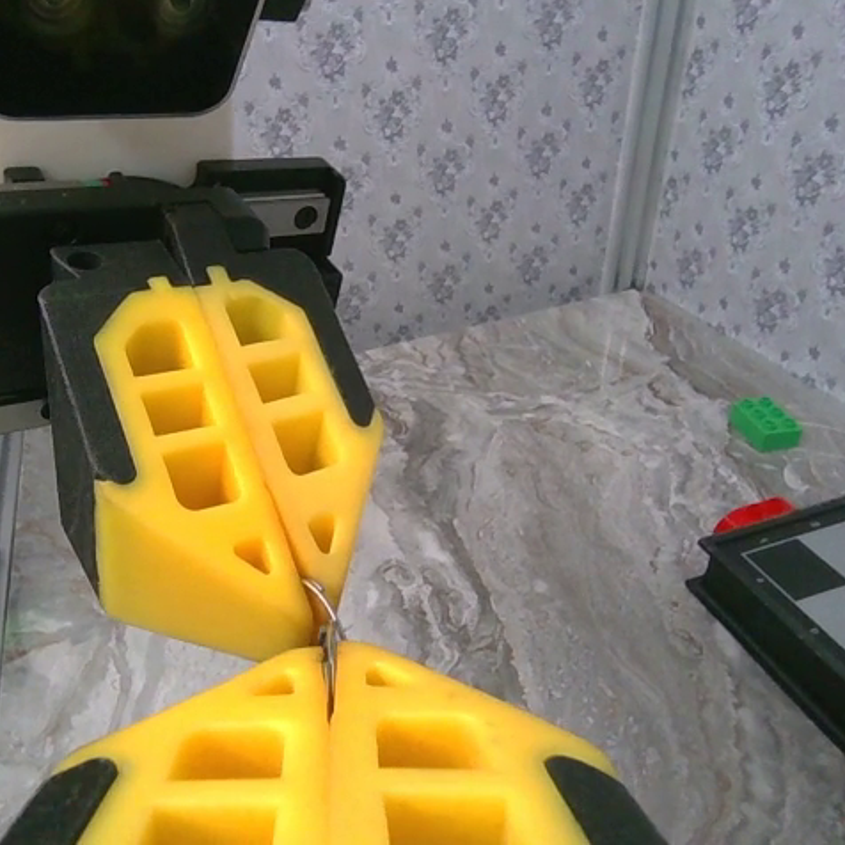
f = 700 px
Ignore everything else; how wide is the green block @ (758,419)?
5.1 cm.
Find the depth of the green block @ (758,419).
57.0 cm.
